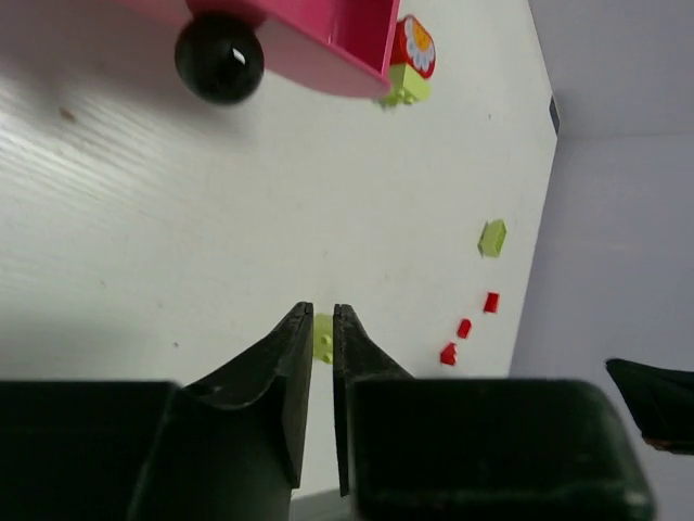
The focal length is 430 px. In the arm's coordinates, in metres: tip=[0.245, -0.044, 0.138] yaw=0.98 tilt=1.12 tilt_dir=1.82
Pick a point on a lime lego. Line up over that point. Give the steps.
Lime lego: pixel (322, 338)
Going straight down, the gripper lands at: (136, 275)
Gap right in the image ≈ 0.142 m
Gap up in the image ≈ -0.070 m
Image right, in the arm's axes = (cos(yaw), sin(yaw)) = (cos(0.98), sin(0.98)) = (0.557, 0.830)
Image up, in the arm's axes = (-sin(yaw), cos(yaw)) = (-0.830, 0.557)
Move = gap right × image right + gap up × image up = 0.142 × (0.557, 0.830) + (-0.070) × (-0.830, 0.557) = (0.137, 0.079) m
New position = tip + move = (0.245, -0.044) + (0.137, 0.079) = (0.382, 0.035) m
Length of the move = √(0.137² + 0.079²) = 0.158 m
Lined up to begin with (within 0.02 m)? 0.158 ≥ 0.02, so no
